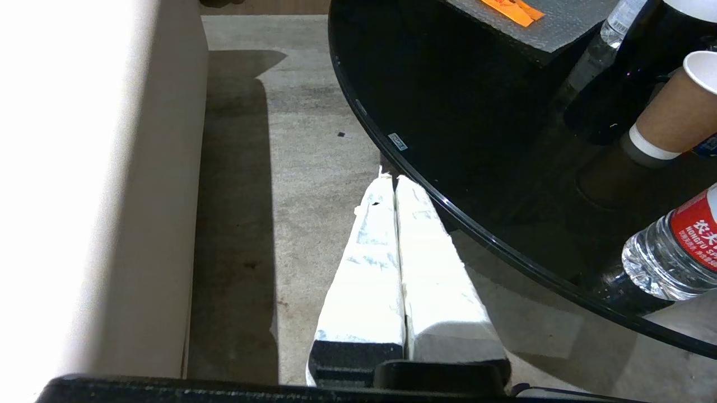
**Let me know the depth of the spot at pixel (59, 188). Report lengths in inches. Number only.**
12.8

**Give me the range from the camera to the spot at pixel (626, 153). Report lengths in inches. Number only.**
16.5

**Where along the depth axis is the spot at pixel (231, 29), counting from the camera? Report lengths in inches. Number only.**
47.2

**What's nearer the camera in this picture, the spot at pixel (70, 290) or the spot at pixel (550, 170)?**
spot at pixel (70, 290)

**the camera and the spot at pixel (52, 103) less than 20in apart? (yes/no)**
yes

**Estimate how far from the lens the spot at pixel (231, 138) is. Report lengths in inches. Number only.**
37.0

